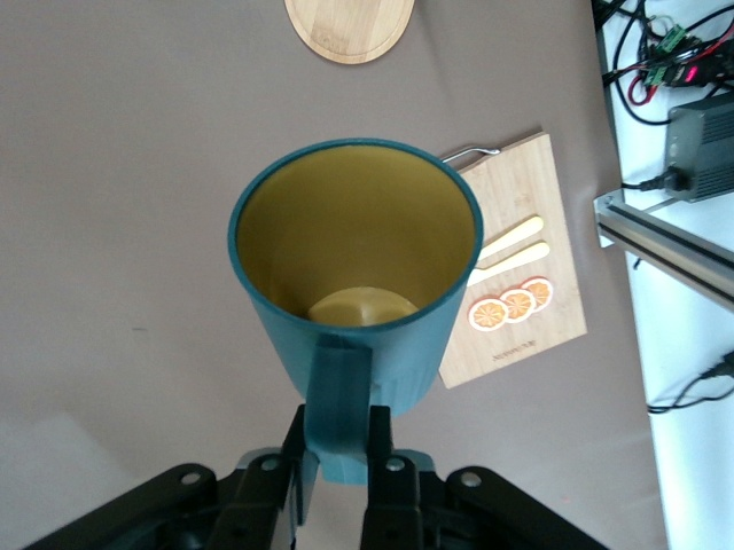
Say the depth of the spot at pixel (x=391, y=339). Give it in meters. 0.130
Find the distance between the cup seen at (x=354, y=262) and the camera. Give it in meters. 0.217
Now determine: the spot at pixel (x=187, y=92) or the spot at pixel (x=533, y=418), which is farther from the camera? spot at pixel (x=533, y=418)
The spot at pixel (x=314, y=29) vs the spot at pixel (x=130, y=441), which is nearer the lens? spot at pixel (x=314, y=29)
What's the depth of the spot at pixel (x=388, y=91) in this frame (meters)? 0.521
